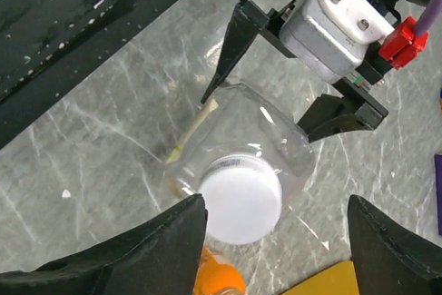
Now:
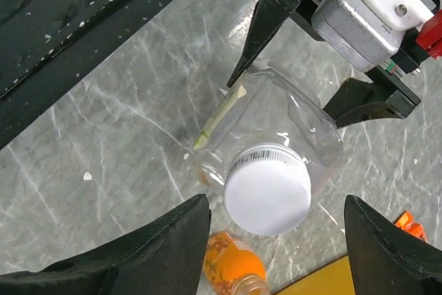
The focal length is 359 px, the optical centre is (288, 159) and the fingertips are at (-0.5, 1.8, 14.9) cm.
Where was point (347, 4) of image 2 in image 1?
[311, 18]
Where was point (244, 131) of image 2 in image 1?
[215, 143]
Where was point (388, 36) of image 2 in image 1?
[352, 49]
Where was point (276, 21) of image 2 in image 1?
[246, 37]
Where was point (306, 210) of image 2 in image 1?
[277, 218]
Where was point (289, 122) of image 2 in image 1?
[261, 133]
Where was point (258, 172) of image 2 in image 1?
[228, 180]
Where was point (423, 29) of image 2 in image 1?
[385, 42]
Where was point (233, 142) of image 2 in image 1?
[205, 155]
